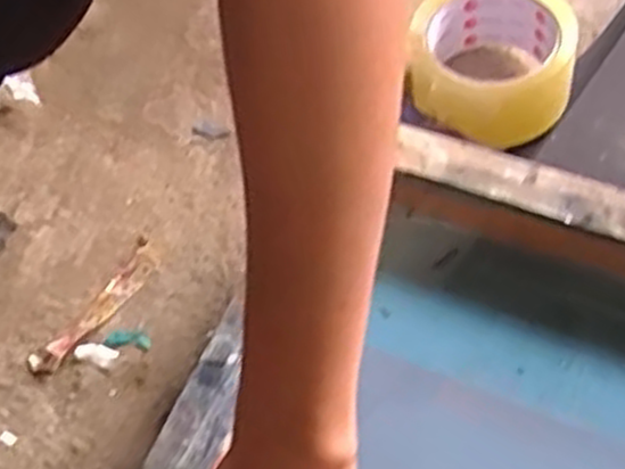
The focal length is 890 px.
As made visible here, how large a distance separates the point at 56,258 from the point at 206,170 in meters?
0.102

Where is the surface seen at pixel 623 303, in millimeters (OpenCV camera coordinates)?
(158, 35, 448)

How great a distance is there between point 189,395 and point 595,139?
10.49 inches

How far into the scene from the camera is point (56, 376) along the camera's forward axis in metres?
0.496

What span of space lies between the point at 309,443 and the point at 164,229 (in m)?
0.241

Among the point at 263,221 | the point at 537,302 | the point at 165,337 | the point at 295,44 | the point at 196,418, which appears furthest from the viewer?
the point at 165,337

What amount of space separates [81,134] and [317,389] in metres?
0.309

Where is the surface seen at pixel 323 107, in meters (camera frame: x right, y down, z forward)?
(0.004, -0.040, 0.283)

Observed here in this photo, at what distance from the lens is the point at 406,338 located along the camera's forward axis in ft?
1.447

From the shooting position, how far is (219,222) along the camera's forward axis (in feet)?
1.750

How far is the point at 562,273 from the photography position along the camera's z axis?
45.7cm

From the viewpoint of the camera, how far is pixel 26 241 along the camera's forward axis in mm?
526

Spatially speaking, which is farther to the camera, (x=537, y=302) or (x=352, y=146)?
(x=537, y=302)

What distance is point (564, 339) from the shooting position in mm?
443

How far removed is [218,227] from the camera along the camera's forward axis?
0.532 metres

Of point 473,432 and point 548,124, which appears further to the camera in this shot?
point 548,124

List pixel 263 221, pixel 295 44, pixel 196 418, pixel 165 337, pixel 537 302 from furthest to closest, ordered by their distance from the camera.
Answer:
pixel 165 337
pixel 537 302
pixel 196 418
pixel 263 221
pixel 295 44

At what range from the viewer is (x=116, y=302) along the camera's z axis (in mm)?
510

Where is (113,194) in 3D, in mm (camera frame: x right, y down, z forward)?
(-120, -24, 542)

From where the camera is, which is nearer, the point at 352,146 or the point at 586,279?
the point at 352,146

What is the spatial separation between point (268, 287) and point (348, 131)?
0.067m

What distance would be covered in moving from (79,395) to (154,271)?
80 mm

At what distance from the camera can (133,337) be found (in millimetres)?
501
